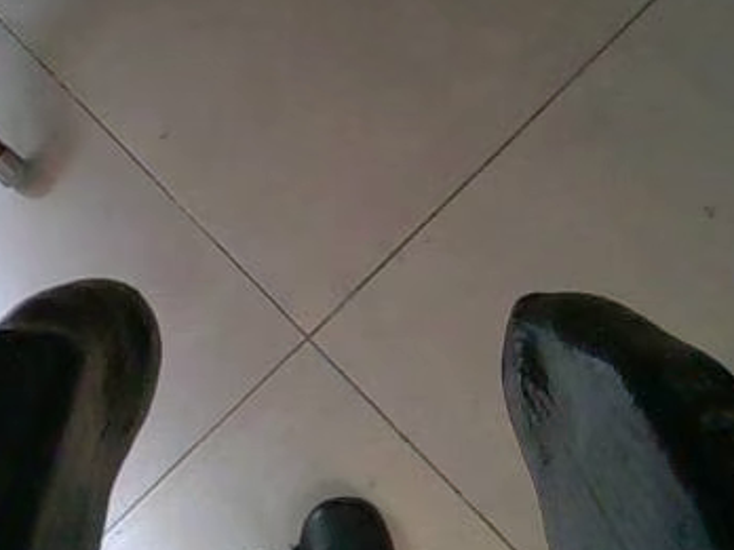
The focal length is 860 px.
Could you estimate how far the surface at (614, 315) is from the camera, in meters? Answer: It's 0.089 meters away.
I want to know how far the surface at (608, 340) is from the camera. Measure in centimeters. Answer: I'd say 8.2 centimeters.
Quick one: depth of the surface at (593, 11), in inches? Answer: 27.0 inches, roughly.
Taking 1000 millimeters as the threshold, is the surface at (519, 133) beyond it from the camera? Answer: No
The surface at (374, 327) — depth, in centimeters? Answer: 64.6 centimeters.
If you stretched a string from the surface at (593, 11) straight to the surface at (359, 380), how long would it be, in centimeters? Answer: It's about 33.9 centimeters.
